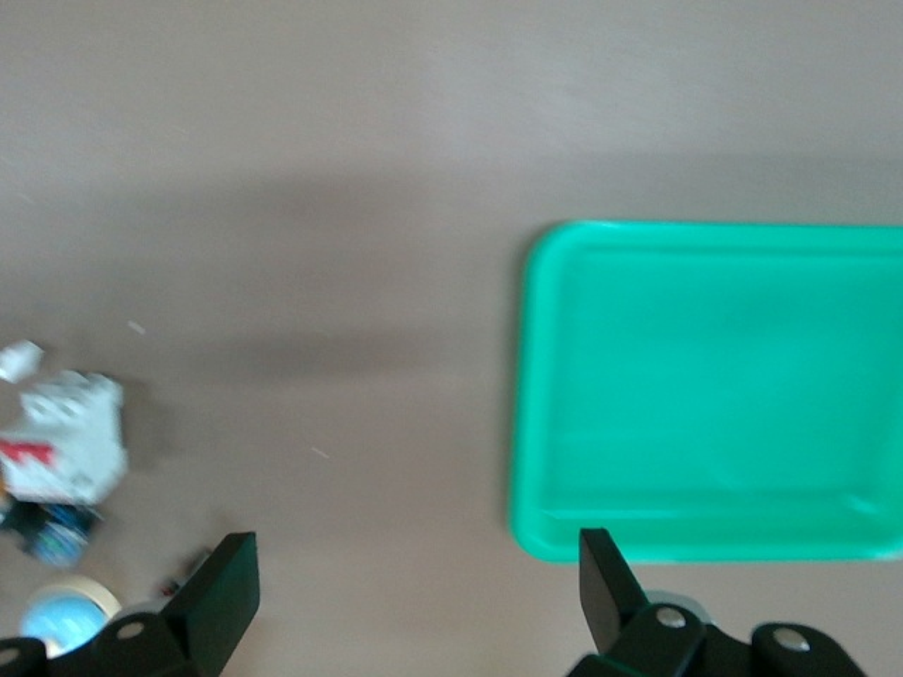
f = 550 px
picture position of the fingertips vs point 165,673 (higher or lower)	higher
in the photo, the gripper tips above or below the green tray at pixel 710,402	below
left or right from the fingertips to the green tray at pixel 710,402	right
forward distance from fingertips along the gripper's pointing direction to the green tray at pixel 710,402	25.1 cm
